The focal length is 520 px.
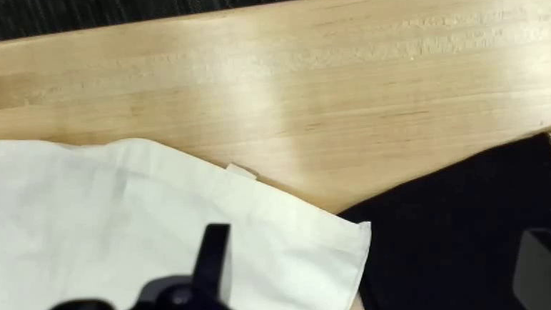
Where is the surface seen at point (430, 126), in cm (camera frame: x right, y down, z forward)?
(11.7, -2.2, 39.6)

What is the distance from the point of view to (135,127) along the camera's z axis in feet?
1.36

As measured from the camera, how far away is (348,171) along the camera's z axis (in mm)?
405

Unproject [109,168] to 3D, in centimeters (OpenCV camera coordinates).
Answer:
(-13.3, 1.2, 42.2)

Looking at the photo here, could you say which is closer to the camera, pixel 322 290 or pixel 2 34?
pixel 322 290

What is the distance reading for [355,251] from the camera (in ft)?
1.34

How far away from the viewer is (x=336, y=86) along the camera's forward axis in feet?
1.31

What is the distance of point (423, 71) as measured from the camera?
392mm

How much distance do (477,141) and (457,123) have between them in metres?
0.02

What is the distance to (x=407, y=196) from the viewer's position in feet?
1.32

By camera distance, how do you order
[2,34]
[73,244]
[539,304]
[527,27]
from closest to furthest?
[539,304]
[527,27]
[73,244]
[2,34]

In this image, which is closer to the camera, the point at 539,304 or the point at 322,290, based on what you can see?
the point at 539,304

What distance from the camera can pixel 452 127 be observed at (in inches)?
15.57

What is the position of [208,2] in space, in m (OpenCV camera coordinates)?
(-0.157, -0.359, 1.267)

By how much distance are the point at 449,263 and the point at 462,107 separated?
4.80 inches

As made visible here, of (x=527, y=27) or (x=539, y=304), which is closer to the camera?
(x=539, y=304)

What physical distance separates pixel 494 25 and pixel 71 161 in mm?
340

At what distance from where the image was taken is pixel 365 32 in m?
0.39

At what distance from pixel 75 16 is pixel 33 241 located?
0.99 metres

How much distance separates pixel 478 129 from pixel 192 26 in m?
0.23

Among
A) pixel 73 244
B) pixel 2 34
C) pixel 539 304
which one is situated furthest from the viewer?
pixel 2 34

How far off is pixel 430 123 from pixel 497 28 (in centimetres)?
8.2

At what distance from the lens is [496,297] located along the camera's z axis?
0.41m
